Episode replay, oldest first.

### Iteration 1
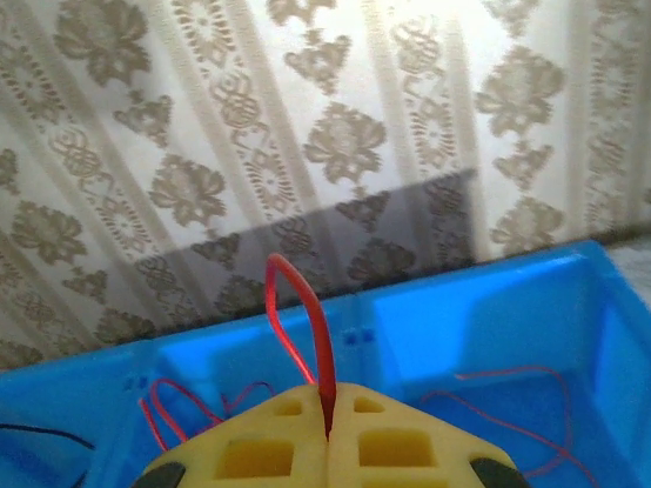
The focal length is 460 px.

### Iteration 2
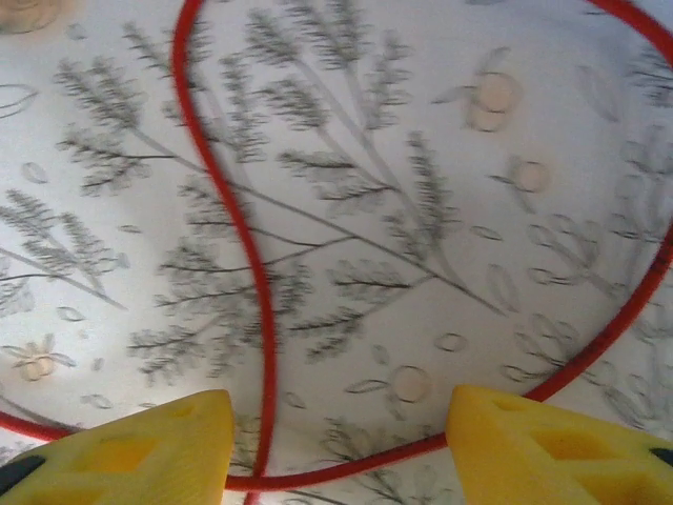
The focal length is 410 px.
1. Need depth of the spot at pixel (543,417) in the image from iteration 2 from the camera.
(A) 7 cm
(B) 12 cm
A
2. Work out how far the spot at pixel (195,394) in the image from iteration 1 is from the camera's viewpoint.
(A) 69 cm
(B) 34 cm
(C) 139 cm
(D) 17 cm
B
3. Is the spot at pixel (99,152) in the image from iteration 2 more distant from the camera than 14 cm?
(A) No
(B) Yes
A
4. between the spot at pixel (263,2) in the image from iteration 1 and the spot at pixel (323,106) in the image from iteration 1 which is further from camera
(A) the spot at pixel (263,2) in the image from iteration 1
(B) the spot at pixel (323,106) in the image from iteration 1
B
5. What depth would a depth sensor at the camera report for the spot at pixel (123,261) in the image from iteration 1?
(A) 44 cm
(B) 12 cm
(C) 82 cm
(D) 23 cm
A
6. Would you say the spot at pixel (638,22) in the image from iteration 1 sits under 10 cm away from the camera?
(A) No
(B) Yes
A
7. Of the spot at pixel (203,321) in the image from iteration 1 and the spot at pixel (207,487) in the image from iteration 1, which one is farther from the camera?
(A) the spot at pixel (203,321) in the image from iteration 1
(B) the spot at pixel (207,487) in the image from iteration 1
A
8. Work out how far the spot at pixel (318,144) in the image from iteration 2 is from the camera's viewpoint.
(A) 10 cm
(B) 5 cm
A
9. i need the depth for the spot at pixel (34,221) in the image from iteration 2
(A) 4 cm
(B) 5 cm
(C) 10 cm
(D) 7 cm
C
